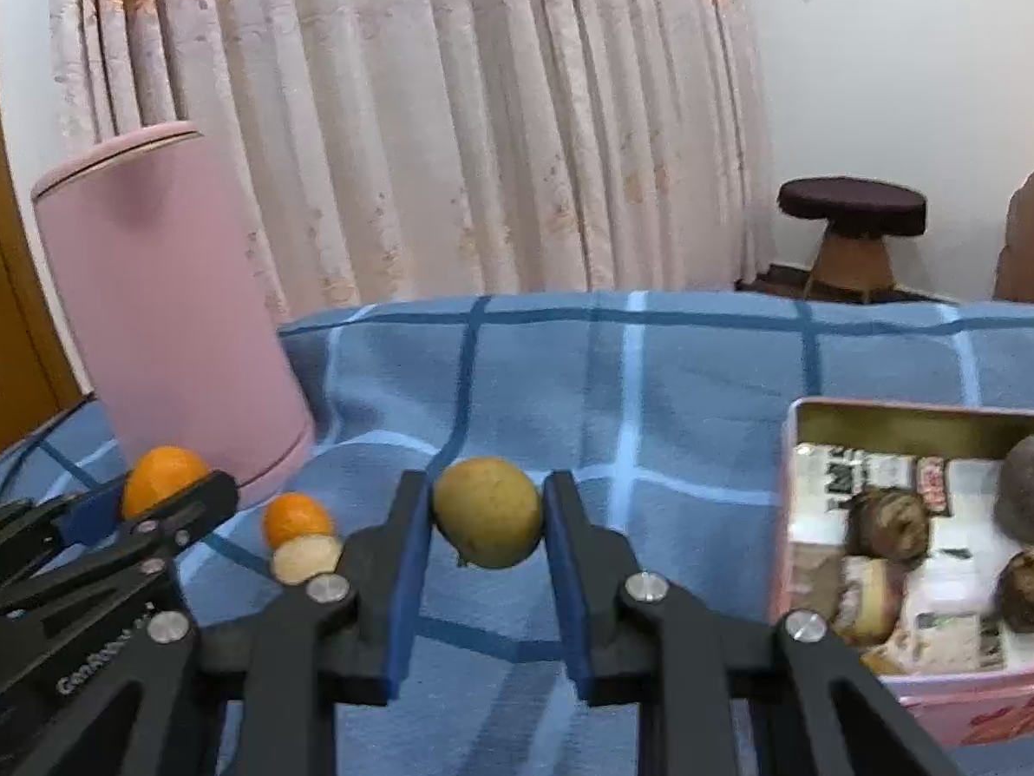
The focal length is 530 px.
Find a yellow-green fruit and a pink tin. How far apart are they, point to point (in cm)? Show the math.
Yellow-green fruit: pixel (486, 503), depth: about 10.5 cm
Pink tin: pixel (143, 220), depth: about 23.2 cm
Difference in the image plane: about 20.5 cm
Depth difference = 23.2 - 10.5 = 12.7 cm
Straight-line distance = sqrt(difference in the image plane^2 + depth difference^2) = sqrt(20.5^2 + 12.7^2) = 24.1 cm
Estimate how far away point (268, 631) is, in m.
0.06
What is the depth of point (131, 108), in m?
0.70
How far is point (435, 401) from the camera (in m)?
0.34
